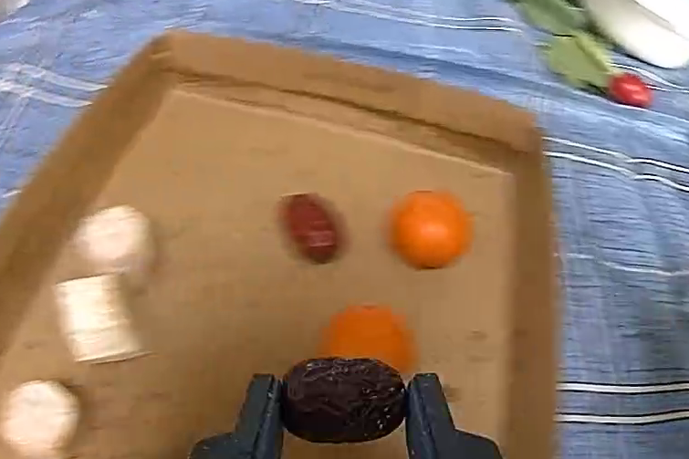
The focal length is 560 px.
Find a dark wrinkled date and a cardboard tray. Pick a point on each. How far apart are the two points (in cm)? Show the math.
Dark wrinkled date: at (342, 401), depth ≈ 11.4 cm
Cardboard tray: at (348, 103), depth ≈ 28.2 cm
Difference across the image ≈ 10.5 cm
Depth difference = 28.2 − 11.4 = 16.8 cm
Distance = √(difference across the image² + depth difference²) = √(10.5² + 16.8²) = 19.8 cm
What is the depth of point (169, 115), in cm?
28.0
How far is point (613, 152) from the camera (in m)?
0.32
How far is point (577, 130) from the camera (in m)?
0.33
